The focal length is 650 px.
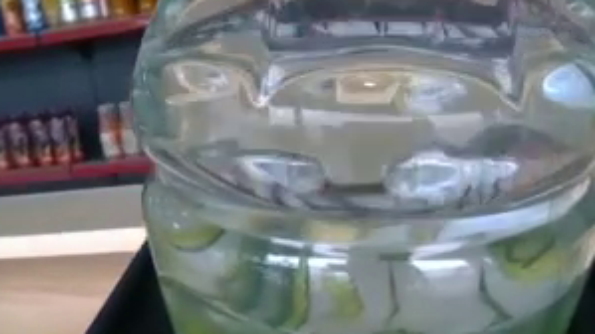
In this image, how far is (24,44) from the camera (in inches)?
78.49

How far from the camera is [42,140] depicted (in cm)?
199.9

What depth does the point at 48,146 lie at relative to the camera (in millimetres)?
2008

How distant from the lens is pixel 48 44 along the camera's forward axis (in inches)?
79.54

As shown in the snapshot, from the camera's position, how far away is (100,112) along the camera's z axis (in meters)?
2.008

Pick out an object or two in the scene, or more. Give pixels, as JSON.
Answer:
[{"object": "bottle", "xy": [365, 277]}]

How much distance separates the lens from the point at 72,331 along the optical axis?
63.4cm
